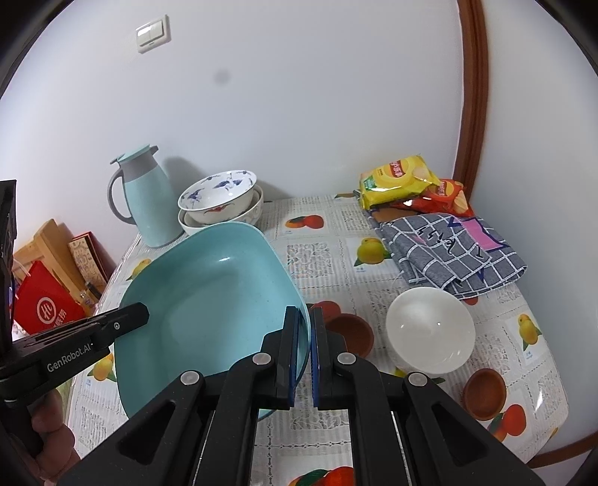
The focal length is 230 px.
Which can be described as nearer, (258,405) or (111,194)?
(258,405)

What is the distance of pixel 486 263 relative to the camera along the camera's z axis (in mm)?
319

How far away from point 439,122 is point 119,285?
35.50 inches

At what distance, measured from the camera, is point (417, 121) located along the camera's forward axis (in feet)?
1.565

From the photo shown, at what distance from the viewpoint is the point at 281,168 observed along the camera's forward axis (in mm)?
543

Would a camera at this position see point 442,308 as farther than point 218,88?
No

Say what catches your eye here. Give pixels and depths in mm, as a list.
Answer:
- bowl (430, 331): 267 mm
- folded cloth (452, 251): 355 mm

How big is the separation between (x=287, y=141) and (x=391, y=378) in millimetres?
538

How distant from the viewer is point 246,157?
515mm

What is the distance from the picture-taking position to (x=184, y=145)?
1.541 feet

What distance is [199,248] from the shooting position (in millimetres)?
169

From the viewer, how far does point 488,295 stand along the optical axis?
0.303 meters

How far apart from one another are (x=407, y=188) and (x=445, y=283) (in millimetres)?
246

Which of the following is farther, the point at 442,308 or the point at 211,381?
the point at 442,308

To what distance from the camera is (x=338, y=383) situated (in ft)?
0.222

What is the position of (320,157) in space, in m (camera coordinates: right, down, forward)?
(0.043, -0.241, 0.533)

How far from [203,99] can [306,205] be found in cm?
36.6

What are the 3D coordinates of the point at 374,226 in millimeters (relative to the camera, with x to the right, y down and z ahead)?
(148, -60, 464)
